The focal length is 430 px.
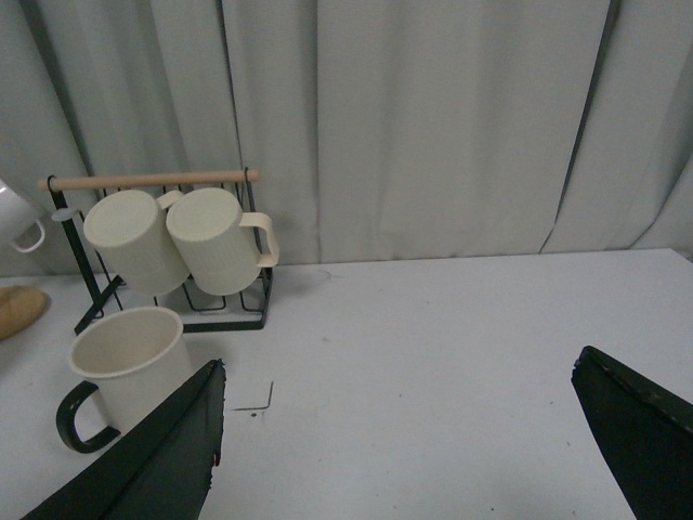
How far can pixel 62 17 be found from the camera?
0.447 meters

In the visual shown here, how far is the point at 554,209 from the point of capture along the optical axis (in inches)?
24.09

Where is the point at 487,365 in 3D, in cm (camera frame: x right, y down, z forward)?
(15.4, 11.0, 46.9)

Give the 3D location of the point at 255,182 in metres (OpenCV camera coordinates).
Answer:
(-0.111, -0.100, 0.522)

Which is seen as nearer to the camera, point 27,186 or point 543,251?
point 27,186

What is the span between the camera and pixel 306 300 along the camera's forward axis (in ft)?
1.898

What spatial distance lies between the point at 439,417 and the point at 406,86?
0.365 m

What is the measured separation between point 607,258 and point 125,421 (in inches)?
26.78

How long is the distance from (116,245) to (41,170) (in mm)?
219

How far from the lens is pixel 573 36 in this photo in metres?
0.470

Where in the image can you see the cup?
(125, 363)

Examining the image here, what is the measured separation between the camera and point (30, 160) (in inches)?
20.64

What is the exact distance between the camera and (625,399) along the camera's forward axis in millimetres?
82

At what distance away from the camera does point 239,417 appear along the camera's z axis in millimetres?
413

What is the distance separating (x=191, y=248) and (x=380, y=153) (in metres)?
0.261

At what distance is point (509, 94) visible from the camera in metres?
0.511

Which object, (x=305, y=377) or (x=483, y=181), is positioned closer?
(x=305, y=377)

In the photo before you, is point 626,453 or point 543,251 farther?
point 543,251
